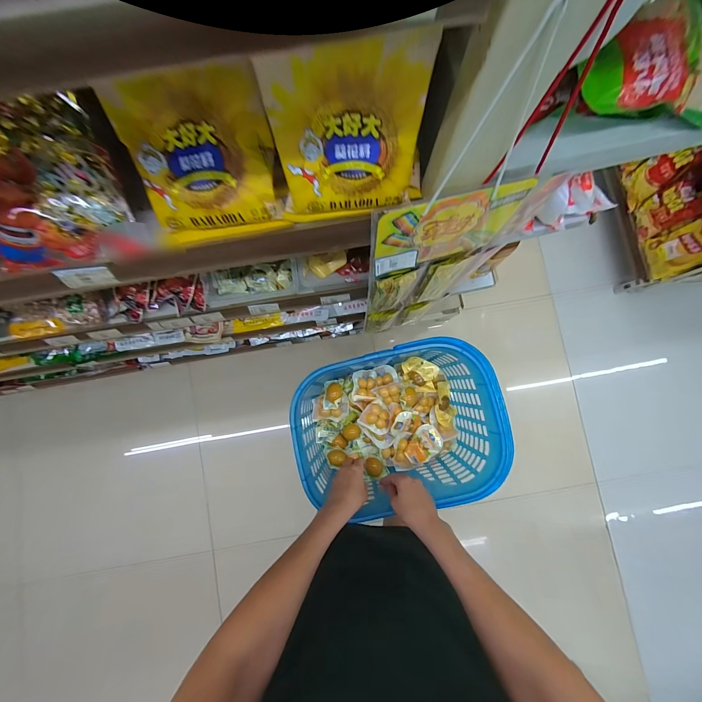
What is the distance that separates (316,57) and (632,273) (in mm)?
1506

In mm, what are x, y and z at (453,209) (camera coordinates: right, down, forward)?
(115, -158, 338)

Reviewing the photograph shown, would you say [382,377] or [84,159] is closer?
[84,159]

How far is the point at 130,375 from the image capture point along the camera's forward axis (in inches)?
59.96

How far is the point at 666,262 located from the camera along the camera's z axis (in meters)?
1.053

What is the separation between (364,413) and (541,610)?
1.487 m

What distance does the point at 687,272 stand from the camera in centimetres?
107.7

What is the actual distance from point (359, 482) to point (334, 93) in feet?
1.745

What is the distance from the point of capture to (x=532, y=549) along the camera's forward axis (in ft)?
4.685

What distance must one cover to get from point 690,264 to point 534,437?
2.824 ft

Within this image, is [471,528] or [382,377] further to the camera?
[471,528]

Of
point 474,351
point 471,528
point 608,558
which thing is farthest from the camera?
point 471,528

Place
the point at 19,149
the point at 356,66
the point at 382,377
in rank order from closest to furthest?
the point at 356,66 < the point at 19,149 < the point at 382,377

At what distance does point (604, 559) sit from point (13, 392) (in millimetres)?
2380

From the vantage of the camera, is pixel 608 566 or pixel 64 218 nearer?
pixel 64 218

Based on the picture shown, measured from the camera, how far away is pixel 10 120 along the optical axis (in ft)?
0.897

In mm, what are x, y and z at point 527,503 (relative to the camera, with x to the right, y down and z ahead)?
(850, 734, 1455)

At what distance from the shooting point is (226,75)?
263 millimetres

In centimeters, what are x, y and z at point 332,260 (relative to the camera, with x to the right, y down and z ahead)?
(-3.5, -17.0, 56.9)

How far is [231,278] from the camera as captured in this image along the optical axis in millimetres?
561

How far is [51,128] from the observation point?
0.280 metres

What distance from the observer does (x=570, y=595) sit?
4.299 ft

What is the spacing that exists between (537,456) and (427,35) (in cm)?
163.5
